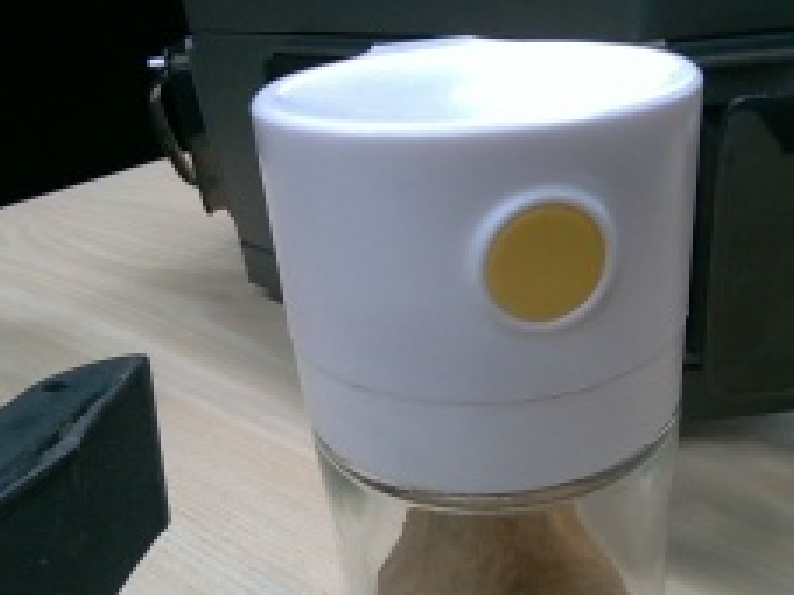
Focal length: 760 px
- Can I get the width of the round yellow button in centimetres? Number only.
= 1.3
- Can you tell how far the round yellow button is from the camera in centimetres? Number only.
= 8.4
